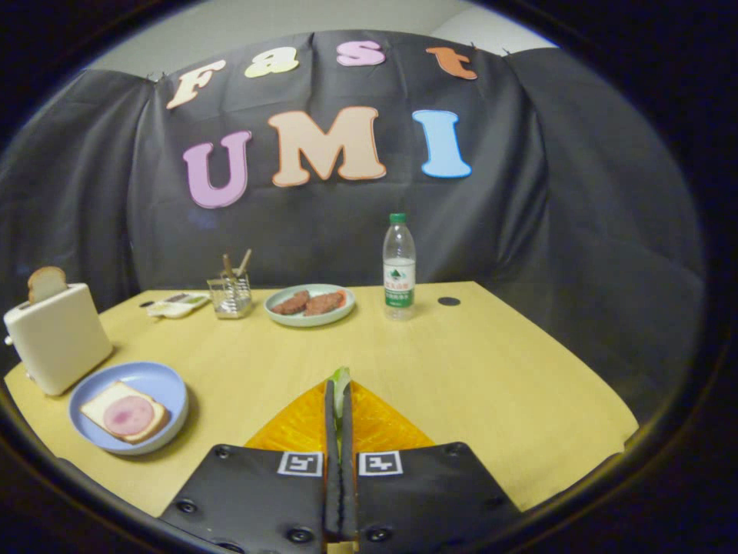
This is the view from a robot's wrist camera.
Checking: how far is pixel (527, 335) from my camera right now, in cm? Format: JSON
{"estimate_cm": 41.0}
depth from camera for pixel (483, 196)
Use cm. Format: JSON
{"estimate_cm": 75.2}
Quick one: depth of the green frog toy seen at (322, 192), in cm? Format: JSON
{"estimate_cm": null}
How much is the distance from the blue plate seen at (167, 385) to pixel (334, 228), in cm? Format: JSON
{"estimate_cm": 70.1}
